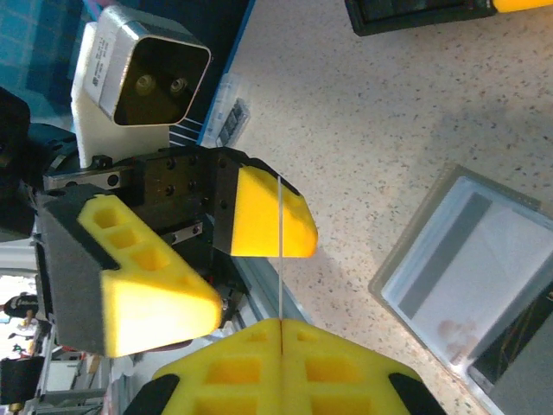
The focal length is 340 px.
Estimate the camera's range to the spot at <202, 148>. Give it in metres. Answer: 0.201 metres
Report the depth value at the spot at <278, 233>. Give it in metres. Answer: 0.184 metres
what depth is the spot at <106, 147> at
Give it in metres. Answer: 0.164 metres
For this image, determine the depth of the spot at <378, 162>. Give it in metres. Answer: 0.272 metres
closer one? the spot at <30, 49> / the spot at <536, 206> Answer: The spot at <536, 206>
